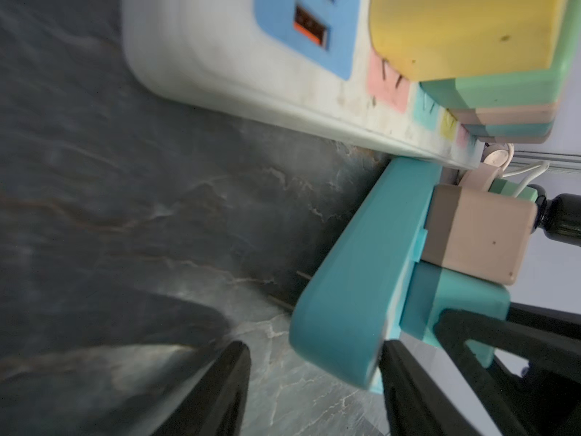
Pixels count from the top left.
Determine if the triangular teal socket strip sits right or left of the pink plug at (477, 234) in the picture.
left
If the teal plug at (453, 302) moves right, does it get farther from the gripper?
yes
In the image, going from the pink plug at (477, 234) to the teal plug at (453, 302), is the direction up or down?
down
